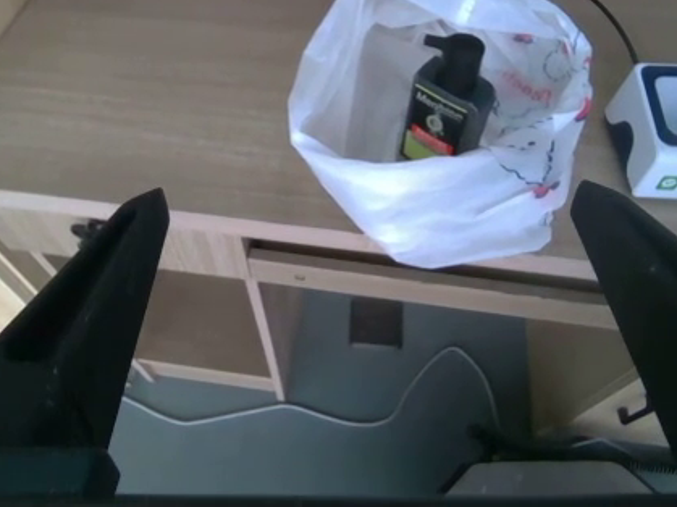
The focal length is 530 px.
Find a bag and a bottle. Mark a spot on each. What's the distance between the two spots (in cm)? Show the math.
Bag: pixel (456, 209), depth ≈ 39.9 cm
Bottle: pixel (453, 102), depth ≈ 42.3 cm
Gap in the image plane ≈ 8.6 cm
Depth gap = 42.3 - 39.9 = 2.4 cm
Distance = sqrt(gap in the image plane^2 + depth gap^2) = sqrt(8.6^2 + 2.4^2) = 8.9 cm
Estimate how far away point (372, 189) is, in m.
0.38
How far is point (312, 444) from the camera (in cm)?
103.6
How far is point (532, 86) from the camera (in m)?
0.55
